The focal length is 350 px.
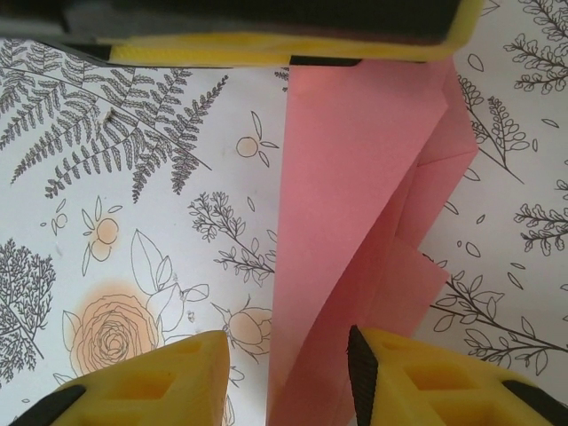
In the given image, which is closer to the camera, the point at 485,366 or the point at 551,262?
the point at 485,366

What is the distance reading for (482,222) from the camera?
0.105 m

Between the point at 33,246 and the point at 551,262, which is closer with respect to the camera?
the point at 551,262

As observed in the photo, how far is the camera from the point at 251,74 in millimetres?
132

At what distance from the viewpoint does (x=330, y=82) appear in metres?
0.105

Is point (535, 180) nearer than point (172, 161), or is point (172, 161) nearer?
point (535, 180)

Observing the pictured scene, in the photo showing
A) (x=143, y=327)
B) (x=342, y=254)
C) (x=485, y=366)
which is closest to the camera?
(x=485, y=366)

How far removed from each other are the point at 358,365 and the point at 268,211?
0.195ft

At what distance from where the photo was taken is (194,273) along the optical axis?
5.02 inches

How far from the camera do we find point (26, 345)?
0.469ft

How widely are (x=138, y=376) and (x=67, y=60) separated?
0.153 metres

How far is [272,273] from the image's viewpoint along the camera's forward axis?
0.120 meters

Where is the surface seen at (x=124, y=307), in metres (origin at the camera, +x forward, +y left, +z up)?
(0.133, 0.063, -0.037)

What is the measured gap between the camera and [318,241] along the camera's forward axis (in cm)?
10.0

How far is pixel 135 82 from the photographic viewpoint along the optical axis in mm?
146

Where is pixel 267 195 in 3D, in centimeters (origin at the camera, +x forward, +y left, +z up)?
(12.4, 0.7, 0.6)

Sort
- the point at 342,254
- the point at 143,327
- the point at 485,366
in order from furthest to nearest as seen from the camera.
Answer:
the point at 143,327, the point at 342,254, the point at 485,366

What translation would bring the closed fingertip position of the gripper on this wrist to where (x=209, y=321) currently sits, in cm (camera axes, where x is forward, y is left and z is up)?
(3.1, 2.9, -0.3)

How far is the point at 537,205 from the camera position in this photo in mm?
102

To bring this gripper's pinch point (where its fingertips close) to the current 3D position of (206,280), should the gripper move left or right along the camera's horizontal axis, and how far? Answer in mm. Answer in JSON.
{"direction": "left", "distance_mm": 30}

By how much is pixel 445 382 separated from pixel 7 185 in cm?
18.8

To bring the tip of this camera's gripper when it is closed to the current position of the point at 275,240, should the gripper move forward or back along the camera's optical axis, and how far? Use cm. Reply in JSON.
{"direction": "forward", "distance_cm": 2.8}

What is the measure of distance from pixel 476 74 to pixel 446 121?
0.061 ft

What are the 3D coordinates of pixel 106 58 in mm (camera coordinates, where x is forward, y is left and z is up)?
(67, 35, 30)

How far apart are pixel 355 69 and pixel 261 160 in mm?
45

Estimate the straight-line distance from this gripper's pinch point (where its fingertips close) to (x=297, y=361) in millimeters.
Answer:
11
